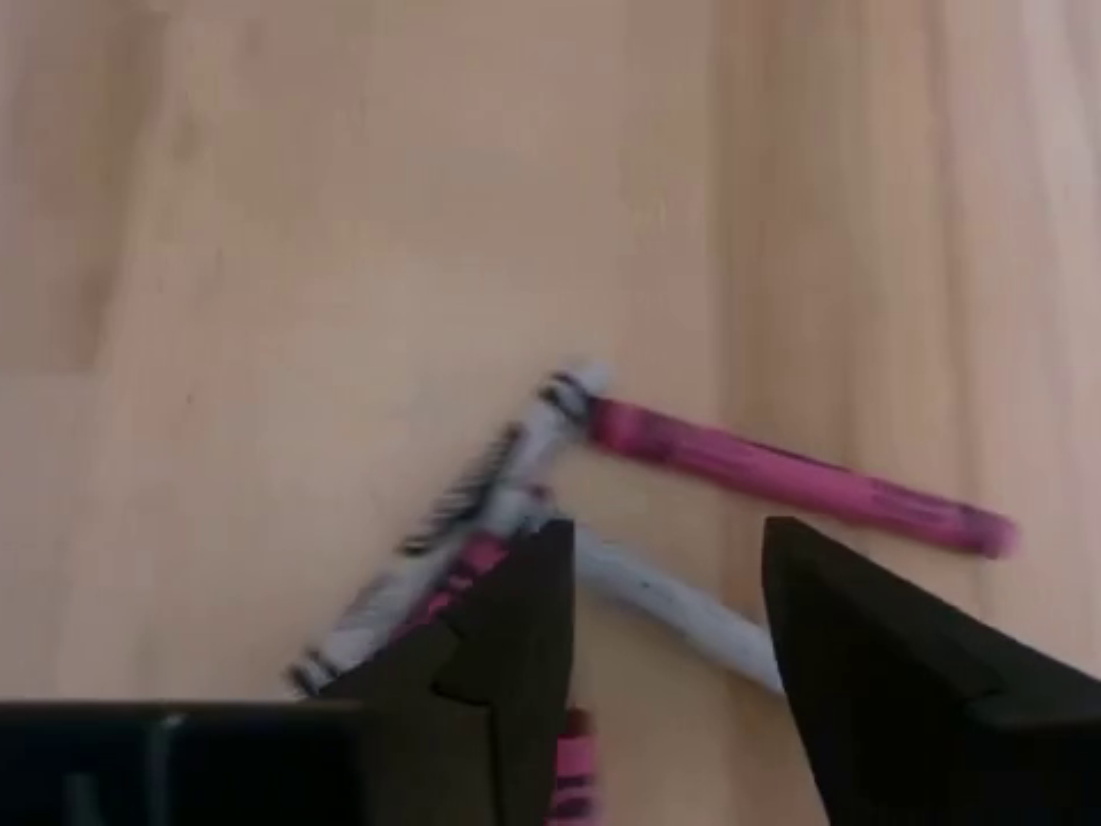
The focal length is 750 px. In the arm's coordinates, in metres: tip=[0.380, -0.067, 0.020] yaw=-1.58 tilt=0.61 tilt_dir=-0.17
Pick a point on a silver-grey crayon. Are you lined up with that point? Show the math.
Silver-grey crayon: at (647, 590)
Going straight down, the gripper lands at: (650, 556)
Offset right in the image ≈ 0.000 m
Offset up in the image ≈ -0.006 m
Image right, in the arm's axes = (cos(yaw), sin(yaw)) = (cos(-1.58), sin(-1.58)) = (-0.009, -1.000)
Image up, in the arm's axes = (-sin(yaw), cos(yaw)) = (1.000, -0.009)
Move = offset right · image right + offset up · image up = 0.000 · (-0.009, -1.000) + (-0.006) · (1.000, -0.009) = (-0.006, 0.000) m
New position = tip + move = (0.380, -0.067) + (-0.006, 0.000) = (0.374, -0.067) m
Length of the move = √((-0.006)² + 0.000²) = 0.006 m
Lined up (within 0.02 m)? 0.006 < 0.02, so yes
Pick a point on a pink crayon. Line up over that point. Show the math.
Pink crayon: at (799, 487)
Going straight down, the gripper lands at: (650, 556)
Offset right in the image ≈ 0.026 m
Offset up in the image ≈ 0.012 m
Image right, in the arm's axes = (cos(yaw), sin(yaw)) = (cos(-1.58), sin(-1.58)) = (-0.009, -1.000)
Image up, in the arm's axes = (-sin(yaw), cos(yaw)) = (1.000, -0.009)
Move = offset right · image right + offset up · image up = 0.026 · (-0.009, -1.000) + 0.012 · (1.000, -0.009) = (0.012, -0.026) m
New position = tip + move = (0.380, -0.067) + (0.012, -0.026) = (0.392, -0.093) m
Length of the move = √(0.012² + (-0.026)²) = 0.029 m
Already lined up (within 0.02 m)? 0.029 ≥ 0.02, so no
